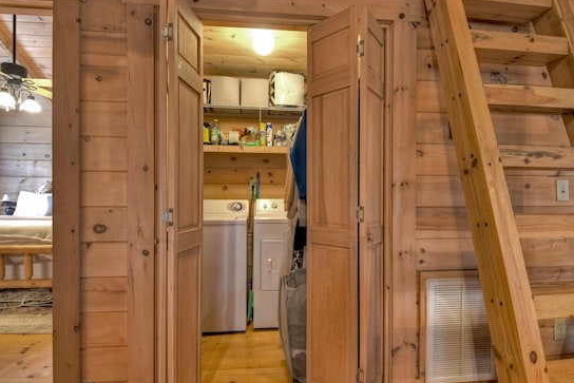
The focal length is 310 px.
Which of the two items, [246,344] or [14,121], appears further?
[14,121]

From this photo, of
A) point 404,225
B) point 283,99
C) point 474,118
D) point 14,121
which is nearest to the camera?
point 474,118

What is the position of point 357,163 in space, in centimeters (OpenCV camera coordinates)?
(32, -13, 142)

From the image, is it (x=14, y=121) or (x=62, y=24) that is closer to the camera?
(x=62, y=24)

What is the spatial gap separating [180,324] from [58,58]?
135 centimetres

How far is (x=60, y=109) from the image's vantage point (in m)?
1.46

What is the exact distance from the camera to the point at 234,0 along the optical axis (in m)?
1.54

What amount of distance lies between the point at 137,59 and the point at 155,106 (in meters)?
0.23

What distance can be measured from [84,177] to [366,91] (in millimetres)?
1388

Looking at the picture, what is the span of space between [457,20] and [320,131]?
736 millimetres

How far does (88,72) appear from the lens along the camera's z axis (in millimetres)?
1489

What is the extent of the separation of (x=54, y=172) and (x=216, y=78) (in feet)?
5.34

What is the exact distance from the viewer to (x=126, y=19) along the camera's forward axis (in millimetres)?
1490

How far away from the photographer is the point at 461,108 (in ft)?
3.99

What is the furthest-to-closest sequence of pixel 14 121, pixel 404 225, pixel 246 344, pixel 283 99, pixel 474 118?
pixel 14 121 → pixel 283 99 → pixel 246 344 → pixel 404 225 → pixel 474 118

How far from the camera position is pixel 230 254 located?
7.84ft

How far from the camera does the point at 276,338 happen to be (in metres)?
2.34

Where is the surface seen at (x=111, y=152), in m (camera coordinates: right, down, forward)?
(-0.85, -0.19, 1.51)

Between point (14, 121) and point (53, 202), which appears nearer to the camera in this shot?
point (53, 202)

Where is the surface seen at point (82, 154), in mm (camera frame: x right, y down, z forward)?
(-978, -177, 1495)

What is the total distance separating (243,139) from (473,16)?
1870 mm

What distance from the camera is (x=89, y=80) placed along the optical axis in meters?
1.49

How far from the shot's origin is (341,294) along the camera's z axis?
1496 millimetres
